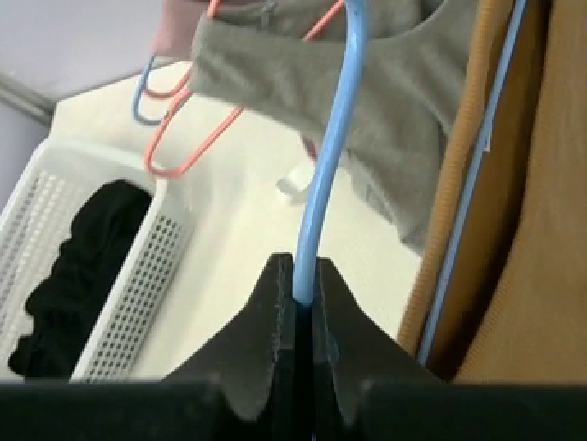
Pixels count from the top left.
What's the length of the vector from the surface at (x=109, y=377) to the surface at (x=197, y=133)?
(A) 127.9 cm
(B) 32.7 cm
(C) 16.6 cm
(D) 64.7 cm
(B)
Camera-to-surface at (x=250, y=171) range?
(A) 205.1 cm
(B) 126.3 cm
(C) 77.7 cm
(C)
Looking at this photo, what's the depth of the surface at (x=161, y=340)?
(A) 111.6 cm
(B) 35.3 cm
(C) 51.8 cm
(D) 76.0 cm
(D)
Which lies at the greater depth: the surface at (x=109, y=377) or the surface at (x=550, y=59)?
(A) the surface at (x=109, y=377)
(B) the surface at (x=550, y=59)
(A)
